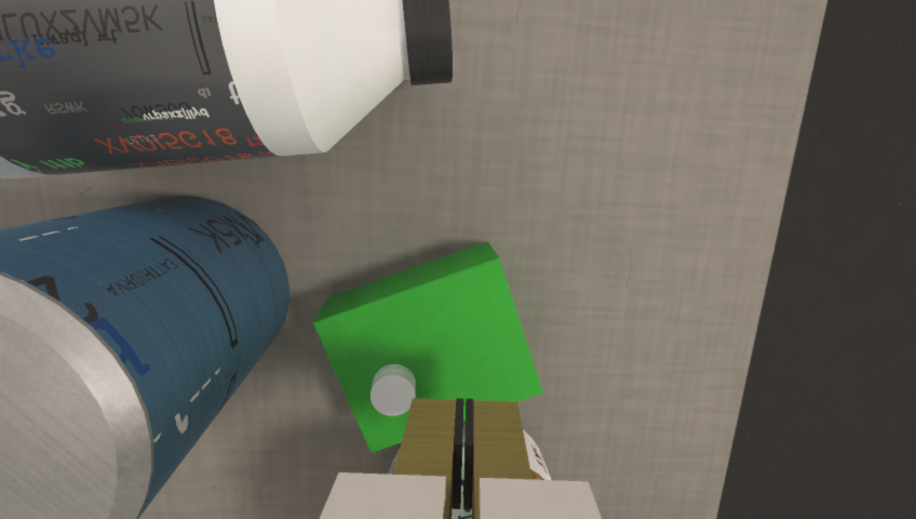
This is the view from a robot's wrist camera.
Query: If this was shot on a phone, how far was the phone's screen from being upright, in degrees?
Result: 76
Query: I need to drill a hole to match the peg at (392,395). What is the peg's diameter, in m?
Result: 0.016
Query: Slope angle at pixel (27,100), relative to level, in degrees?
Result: 26
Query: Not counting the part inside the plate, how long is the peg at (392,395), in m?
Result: 0.009
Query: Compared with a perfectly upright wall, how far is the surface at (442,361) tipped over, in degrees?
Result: 90
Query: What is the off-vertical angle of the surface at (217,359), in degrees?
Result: 0
